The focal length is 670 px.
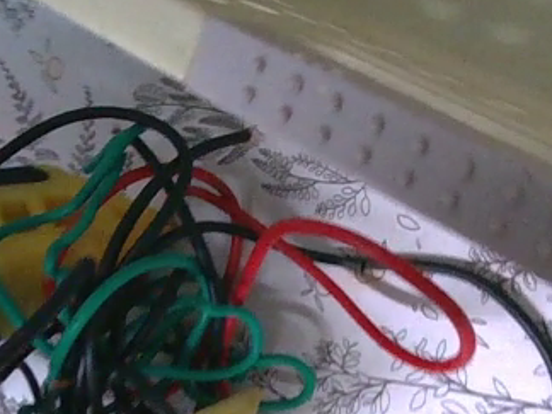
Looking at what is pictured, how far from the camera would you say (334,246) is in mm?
180

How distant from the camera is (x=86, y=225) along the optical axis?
17.6 cm

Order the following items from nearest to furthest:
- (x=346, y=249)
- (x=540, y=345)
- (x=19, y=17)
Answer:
(x=540, y=345), (x=346, y=249), (x=19, y=17)

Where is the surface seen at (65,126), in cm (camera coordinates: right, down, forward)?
(-7.0, -2.7, 22.9)

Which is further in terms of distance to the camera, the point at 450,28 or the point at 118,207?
the point at 118,207

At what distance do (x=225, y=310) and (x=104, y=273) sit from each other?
3.3 centimetres

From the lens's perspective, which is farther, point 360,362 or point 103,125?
point 103,125

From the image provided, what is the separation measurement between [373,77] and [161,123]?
0.339ft

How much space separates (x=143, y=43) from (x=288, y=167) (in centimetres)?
8.8

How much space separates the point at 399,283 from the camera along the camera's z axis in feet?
0.563

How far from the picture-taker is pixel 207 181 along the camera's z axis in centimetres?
19.5

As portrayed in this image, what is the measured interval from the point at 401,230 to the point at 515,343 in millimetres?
40

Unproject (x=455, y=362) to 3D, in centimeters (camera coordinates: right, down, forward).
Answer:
(4.5, 3.9, 16.4)

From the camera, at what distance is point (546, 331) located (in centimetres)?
15.3

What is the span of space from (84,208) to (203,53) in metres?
0.094

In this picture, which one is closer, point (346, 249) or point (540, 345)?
point (540, 345)

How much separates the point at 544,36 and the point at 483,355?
78mm

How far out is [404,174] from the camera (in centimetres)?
8.2

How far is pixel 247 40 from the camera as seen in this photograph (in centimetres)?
9.3

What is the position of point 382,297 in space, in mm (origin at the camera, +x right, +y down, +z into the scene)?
(28, 24, 174)

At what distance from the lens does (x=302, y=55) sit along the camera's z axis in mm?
89

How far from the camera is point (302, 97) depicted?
0.089 meters

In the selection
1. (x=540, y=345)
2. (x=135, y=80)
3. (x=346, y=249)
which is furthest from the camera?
(x=135, y=80)
